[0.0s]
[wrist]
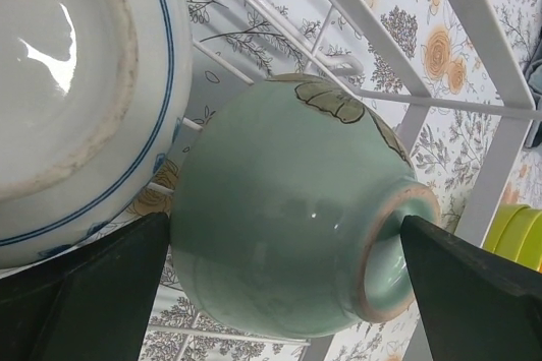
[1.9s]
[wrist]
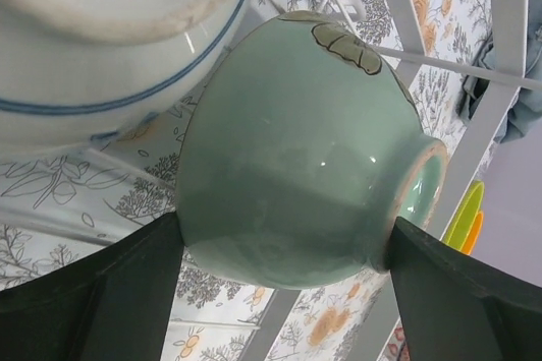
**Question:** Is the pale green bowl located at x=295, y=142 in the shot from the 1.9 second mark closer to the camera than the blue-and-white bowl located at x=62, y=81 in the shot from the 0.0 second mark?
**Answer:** no

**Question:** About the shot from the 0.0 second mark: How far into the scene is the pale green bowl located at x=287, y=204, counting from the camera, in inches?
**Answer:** around 4.6 inches

